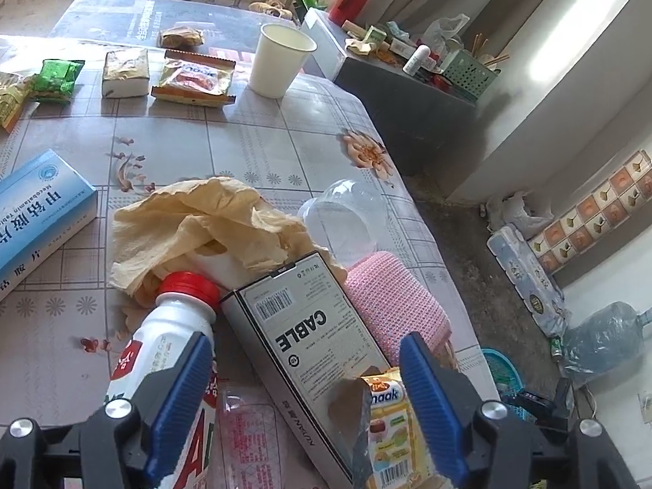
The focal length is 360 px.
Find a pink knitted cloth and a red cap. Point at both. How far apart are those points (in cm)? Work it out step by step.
Pink knitted cloth: at (395, 306), depth ≈ 28.7 cm
Red cap: at (187, 283), depth ≈ 21.3 cm
Offset across the image ≈ 15.1 cm
Depth offset = 28.7 - 21.3 = 7.4 cm
Distance = √(offset across the image² + depth offset²) = √(15.1² + 7.4²) = 16.8 cm
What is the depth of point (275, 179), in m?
0.357
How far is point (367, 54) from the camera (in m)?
0.876
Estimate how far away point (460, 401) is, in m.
0.079
